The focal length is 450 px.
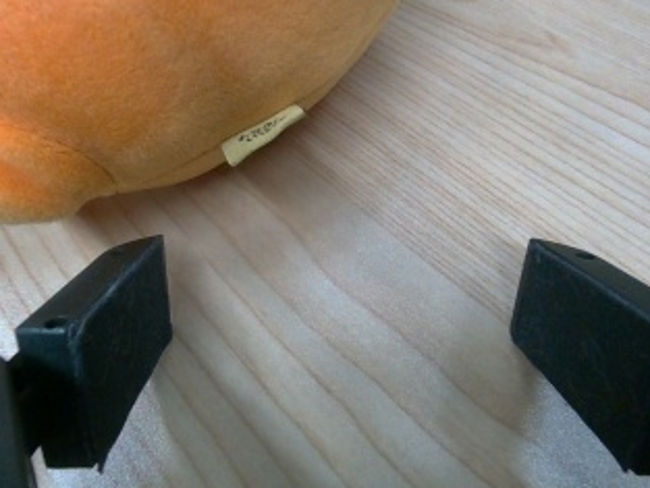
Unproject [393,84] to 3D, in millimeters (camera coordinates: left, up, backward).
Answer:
(-21, 50, -143)

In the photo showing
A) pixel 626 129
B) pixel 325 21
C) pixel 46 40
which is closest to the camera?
pixel 46 40

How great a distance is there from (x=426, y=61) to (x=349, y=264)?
0.258ft

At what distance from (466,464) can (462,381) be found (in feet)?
0.055

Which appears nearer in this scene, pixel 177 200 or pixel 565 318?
pixel 565 318

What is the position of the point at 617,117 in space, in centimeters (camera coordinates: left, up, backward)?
(-8.7, 3.8, -14.0)

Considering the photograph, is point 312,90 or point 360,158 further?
point 360,158

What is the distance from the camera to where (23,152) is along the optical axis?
0.245 feet

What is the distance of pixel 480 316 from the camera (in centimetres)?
10.8

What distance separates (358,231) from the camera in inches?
4.65

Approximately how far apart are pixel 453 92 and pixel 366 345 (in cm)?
8.6

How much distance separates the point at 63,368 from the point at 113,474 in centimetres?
4.4

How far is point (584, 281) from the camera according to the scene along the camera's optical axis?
0.249 feet

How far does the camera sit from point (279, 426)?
9.5cm

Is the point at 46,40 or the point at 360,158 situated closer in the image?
the point at 46,40

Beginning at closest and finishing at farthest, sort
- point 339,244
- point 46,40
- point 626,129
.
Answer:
1. point 46,40
2. point 339,244
3. point 626,129

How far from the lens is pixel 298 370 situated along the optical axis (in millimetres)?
100

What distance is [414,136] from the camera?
0.134m

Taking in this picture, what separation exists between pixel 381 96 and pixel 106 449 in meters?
0.118

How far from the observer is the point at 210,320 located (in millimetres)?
105

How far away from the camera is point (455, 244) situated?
0.117m

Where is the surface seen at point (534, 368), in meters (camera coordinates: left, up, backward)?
(-0.046, -0.028, -0.103)

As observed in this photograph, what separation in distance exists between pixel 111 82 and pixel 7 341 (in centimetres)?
6.8
